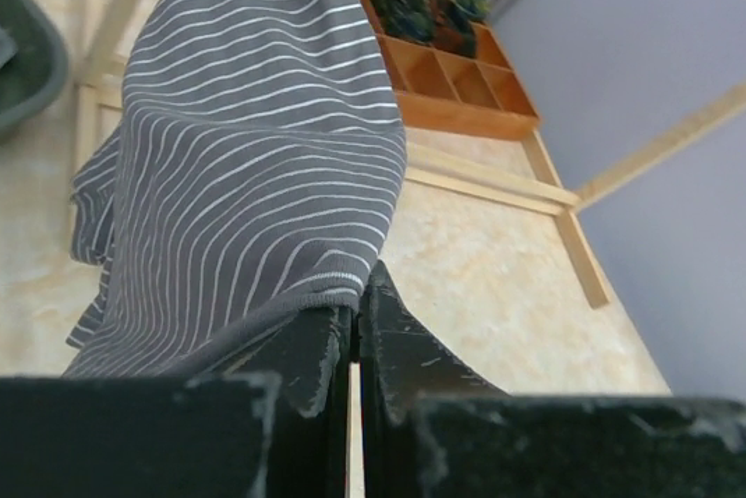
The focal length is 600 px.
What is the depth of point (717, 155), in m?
0.764
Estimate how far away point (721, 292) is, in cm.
75.9
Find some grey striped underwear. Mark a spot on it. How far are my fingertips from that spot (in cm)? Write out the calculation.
Where the fingertips would meet: pixel (357, 275), depth ≈ 14.9 cm
Grey striped underwear: pixel (237, 186), depth ≈ 15.1 cm
Forward = object depth - fingertip depth = 15.1 - 14.9 = 0.2 cm
Right of the fingertips ≈ -3.0 cm
Down from the fingertips ≈ -2.2 cm
Distance = √(forward² + right² + down²) = √(0.2² + (-3.0)² + (-2.2)²) = 3.7 cm
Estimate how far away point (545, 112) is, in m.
0.940
